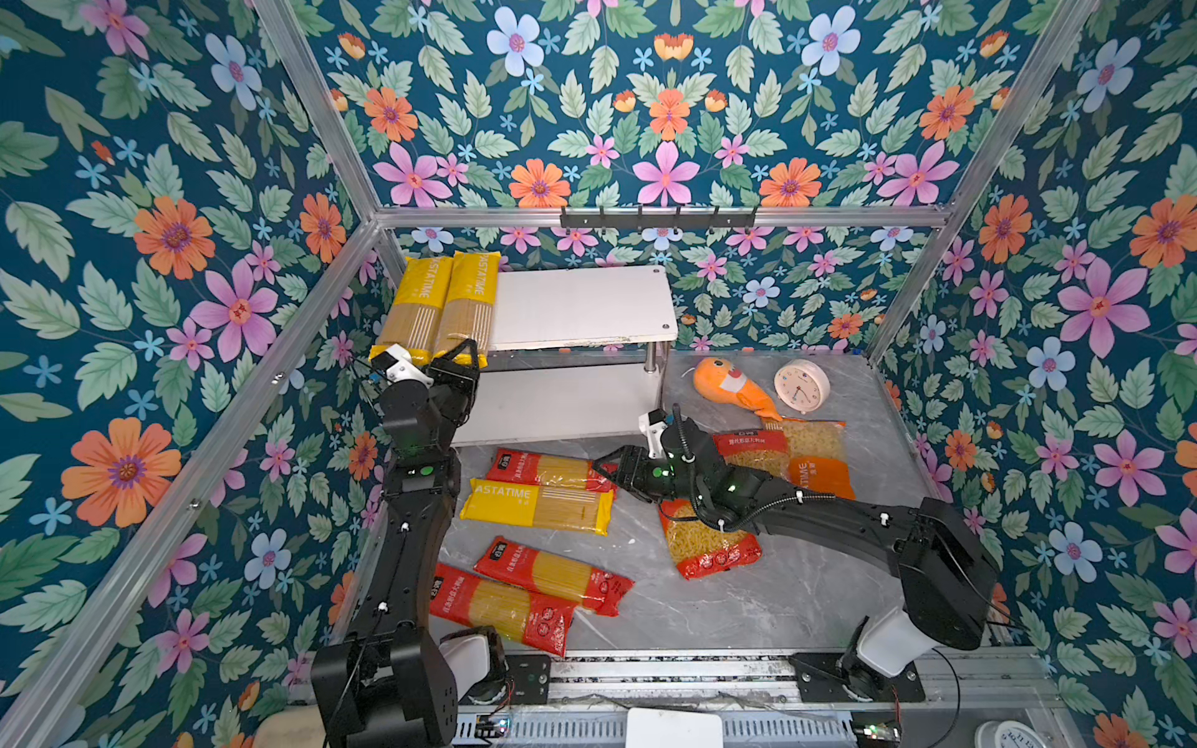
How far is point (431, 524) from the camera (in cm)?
53.2
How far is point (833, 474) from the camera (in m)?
0.97
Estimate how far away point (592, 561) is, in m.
0.89
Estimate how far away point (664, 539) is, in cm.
91.1
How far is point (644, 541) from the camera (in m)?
0.91
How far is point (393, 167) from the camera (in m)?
0.88
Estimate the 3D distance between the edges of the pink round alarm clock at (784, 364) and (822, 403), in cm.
12.4
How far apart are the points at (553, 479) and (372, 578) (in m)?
0.53
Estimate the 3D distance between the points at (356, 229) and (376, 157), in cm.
14.6
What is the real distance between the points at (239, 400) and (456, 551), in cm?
44.7
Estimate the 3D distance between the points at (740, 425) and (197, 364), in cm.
96.1
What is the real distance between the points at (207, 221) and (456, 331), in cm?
33.6
